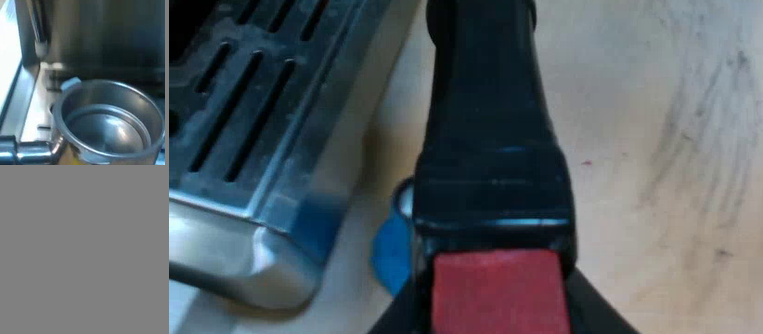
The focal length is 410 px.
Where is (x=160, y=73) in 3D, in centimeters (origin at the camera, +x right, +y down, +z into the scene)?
(7.7, -0.9, 40.5)

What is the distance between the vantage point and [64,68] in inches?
16.48

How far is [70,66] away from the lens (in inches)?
16.48

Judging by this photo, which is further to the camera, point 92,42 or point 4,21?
point 4,21

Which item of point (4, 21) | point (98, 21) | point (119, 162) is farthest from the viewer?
point (4, 21)

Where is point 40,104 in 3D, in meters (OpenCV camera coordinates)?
(-0.040, 0.021, 0.388)

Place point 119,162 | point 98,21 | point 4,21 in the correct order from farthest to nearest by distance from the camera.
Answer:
1. point 4,21
2. point 98,21
3. point 119,162

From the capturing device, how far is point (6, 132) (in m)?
0.372

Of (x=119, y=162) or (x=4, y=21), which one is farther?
(x=4, y=21)

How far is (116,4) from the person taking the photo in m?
0.364

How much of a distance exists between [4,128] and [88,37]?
11.8 cm

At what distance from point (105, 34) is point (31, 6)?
7.5 cm

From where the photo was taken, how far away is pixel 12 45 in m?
0.459

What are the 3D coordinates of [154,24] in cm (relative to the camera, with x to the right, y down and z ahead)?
(6.6, -5.3, 37.5)

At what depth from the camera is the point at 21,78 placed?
16.52 inches

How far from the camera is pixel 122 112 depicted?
238 millimetres

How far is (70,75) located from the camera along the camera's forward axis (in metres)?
0.411

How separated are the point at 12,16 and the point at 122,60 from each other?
0.165 metres

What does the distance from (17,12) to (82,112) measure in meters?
0.185

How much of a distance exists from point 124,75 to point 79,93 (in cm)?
18.1

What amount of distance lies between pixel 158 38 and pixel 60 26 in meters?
0.094

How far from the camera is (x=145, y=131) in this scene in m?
0.227
